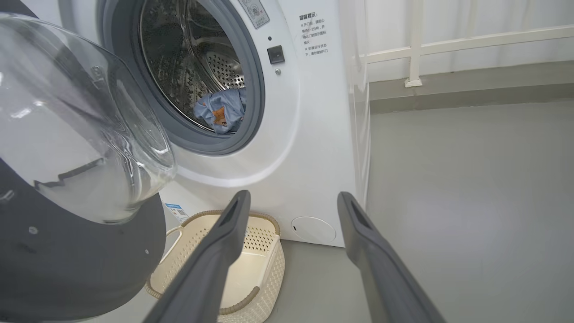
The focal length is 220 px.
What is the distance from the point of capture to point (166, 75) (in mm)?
538

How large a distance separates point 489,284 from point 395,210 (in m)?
0.224

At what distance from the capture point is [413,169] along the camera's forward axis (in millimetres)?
656

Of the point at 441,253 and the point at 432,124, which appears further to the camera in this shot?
the point at 432,124

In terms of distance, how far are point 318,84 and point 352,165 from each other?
138 mm

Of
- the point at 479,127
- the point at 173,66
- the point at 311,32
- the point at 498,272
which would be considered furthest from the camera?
the point at 479,127

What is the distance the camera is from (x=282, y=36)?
27.5 centimetres

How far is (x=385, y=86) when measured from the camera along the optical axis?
3.288 feet

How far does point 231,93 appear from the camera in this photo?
467 millimetres

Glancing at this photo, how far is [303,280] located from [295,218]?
5.39 inches

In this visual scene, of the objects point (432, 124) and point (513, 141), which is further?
point (432, 124)

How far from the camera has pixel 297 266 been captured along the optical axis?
19.99 inches

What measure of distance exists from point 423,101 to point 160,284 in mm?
1048

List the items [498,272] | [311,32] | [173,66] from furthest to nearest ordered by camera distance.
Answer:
[173,66]
[498,272]
[311,32]

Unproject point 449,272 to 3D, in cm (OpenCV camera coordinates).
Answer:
(31.3, 20.9, 40.9)

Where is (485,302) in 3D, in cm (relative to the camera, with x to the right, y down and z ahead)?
(33.8, 23.6, 35.2)

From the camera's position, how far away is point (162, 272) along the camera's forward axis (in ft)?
1.547

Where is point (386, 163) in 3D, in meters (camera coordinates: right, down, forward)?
(0.325, 0.001, 0.706)

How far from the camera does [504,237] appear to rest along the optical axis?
0.428m

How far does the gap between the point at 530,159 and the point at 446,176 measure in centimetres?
22.9

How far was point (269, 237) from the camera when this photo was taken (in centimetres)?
50.2

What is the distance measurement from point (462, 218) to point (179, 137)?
65.6 cm

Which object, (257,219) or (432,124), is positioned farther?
(432,124)
